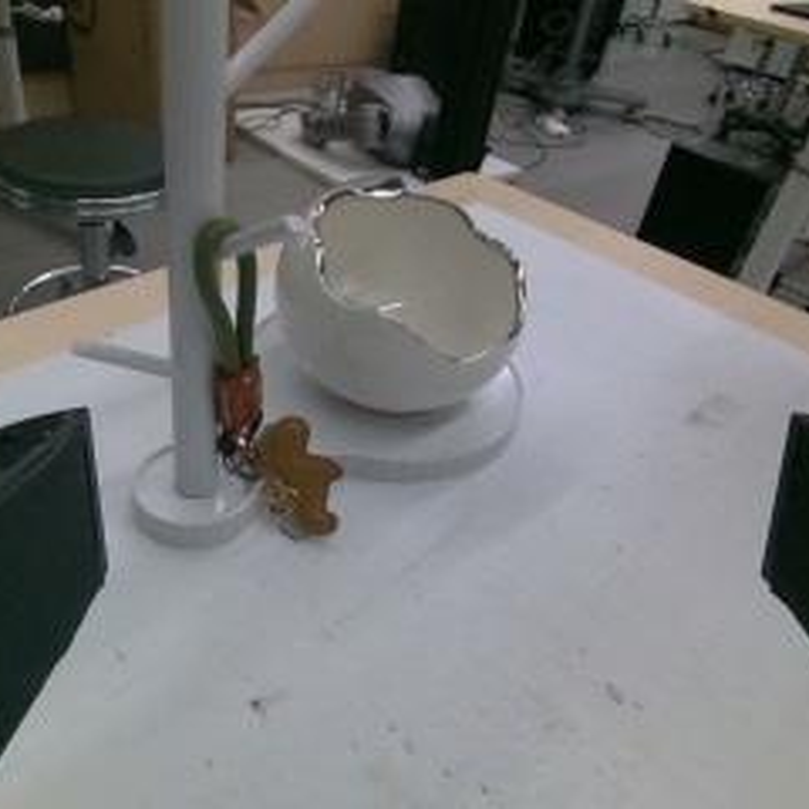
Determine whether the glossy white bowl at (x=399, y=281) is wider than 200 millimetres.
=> No.
